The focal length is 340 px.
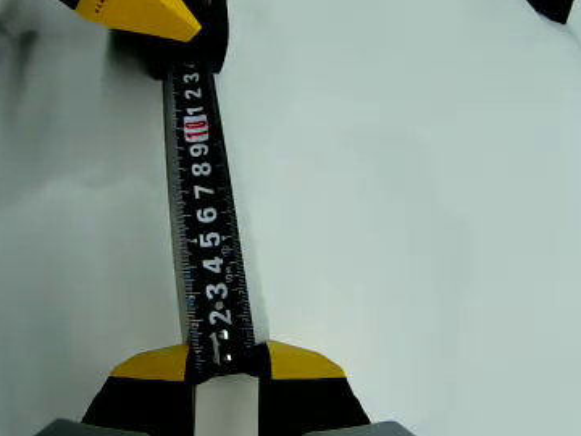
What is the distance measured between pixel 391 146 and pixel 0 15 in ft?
0.98

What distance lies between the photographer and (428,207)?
0.16 metres

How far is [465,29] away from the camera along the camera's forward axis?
20.7 centimetres

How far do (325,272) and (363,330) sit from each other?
0.105 ft

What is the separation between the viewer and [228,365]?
0.11 metres

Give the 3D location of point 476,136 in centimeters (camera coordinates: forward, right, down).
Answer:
(18.2, 11.5, -4.4)

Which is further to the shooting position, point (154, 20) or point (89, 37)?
point (89, 37)

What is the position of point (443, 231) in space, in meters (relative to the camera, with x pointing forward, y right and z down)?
(0.162, 0.078, 0.009)

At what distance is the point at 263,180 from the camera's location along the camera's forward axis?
155mm

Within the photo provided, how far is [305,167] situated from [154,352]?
0.344ft

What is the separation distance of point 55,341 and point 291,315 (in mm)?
107

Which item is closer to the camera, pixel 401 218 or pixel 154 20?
pixel 154 20

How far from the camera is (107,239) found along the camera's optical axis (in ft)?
0.45

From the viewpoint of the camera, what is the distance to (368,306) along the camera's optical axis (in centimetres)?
14.8

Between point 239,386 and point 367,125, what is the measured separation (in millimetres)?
138

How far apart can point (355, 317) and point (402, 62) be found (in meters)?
0.15

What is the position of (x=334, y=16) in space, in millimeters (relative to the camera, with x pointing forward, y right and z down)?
(190, 33, -125)

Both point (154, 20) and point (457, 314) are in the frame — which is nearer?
point (154, 20)

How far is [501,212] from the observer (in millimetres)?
171

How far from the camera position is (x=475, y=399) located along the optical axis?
142 millimetres

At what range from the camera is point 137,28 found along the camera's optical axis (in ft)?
0.38
